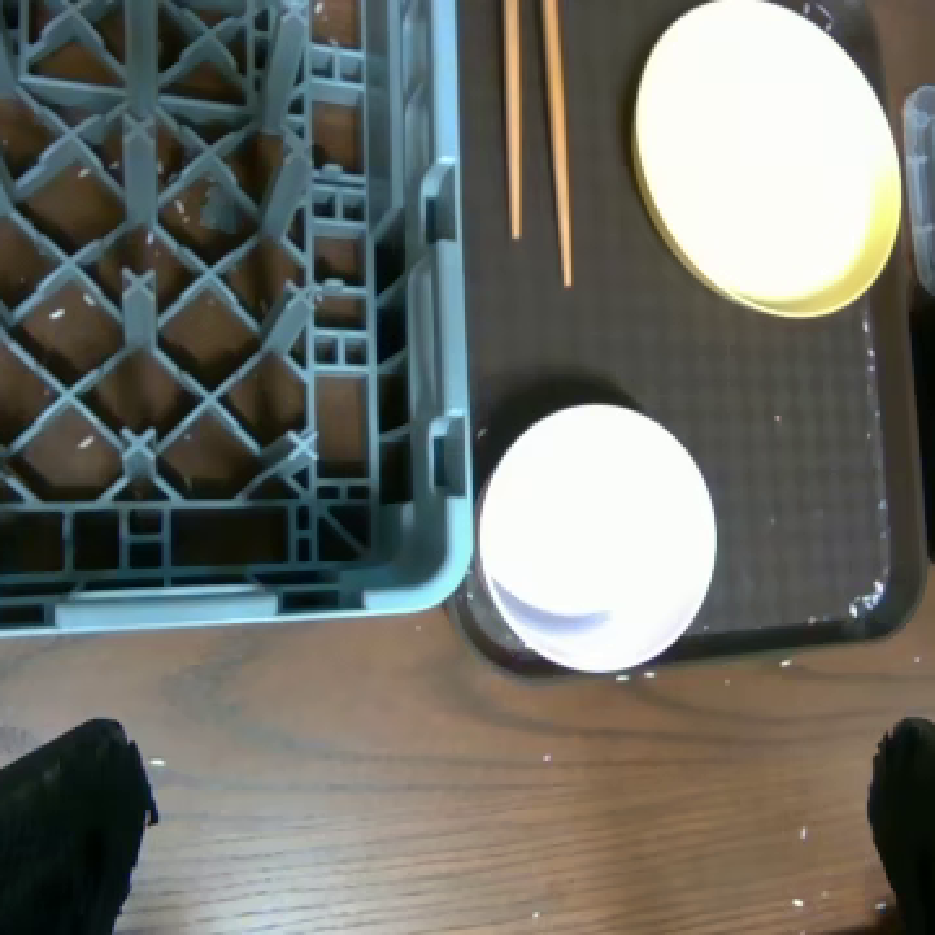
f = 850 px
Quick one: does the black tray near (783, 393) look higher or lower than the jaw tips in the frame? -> Higher
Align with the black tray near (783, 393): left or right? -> Right
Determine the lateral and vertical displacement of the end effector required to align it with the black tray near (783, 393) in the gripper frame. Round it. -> Right 16 cm; down 10 cm
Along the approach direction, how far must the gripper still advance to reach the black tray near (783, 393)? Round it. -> 38 cm
